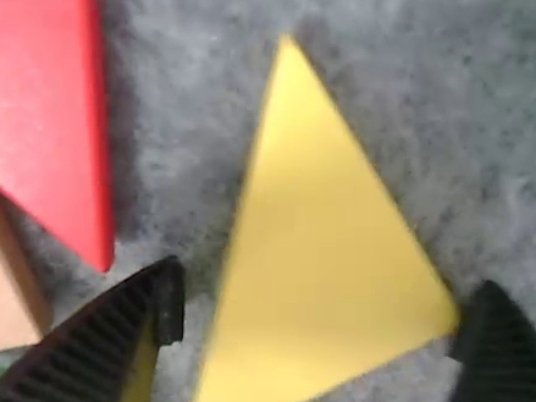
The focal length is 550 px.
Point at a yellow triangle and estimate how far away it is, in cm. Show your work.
Location: (331, 290)
Opposite edges: (229, 245), (449, 296)
Span in pixels = √((449 - 229)² + (296 - 245)²) = 226 px
Physical span ≈ 4.6 cm
Depth = focal length × physical span / span in pixels = 550 × 4.6 / 226 = 11.2 cm
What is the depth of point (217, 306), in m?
0.112
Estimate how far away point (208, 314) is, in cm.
11.9
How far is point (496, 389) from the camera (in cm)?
8.7
